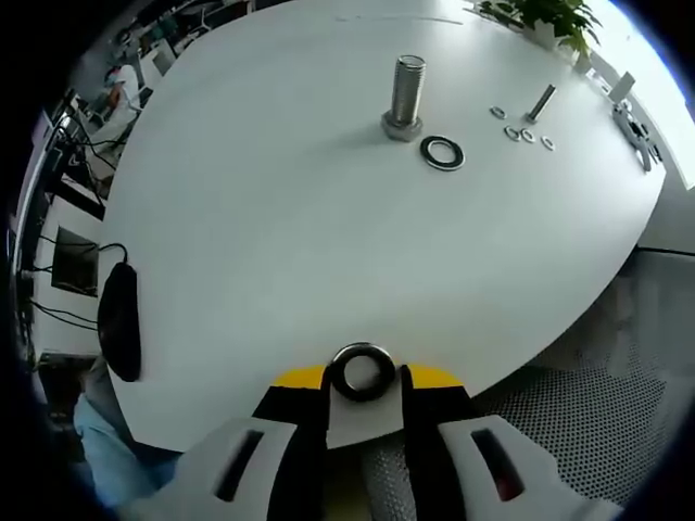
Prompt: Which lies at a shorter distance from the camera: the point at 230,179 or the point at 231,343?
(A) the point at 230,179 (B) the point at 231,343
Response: (B) the point at 231,343

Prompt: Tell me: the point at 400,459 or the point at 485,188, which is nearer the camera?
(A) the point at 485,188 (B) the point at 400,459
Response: (B) the point at 400,459

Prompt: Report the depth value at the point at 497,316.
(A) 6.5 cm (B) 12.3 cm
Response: (B) 12.3 cm

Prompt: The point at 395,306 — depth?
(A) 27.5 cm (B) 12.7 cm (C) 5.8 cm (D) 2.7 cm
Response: (B) 12.7 cm

